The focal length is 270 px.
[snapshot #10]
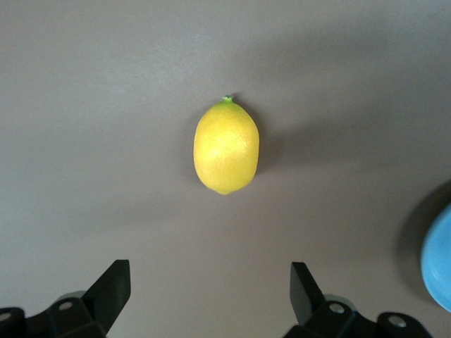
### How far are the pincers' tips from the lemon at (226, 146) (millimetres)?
Approximately 109 mm.

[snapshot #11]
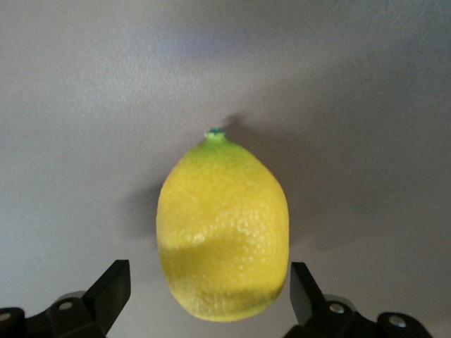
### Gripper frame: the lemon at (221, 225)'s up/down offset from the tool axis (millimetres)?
Up by 47 mm.

